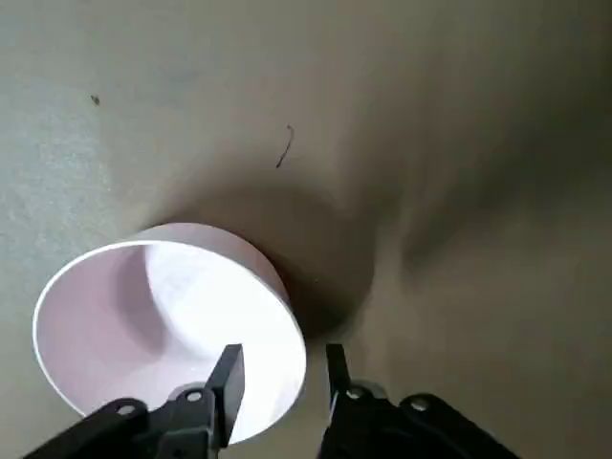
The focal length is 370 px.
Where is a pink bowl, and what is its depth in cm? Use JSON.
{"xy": [137, 319], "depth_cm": 20.6}
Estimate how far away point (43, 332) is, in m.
0.164
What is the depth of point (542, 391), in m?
0.226
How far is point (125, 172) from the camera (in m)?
0.171
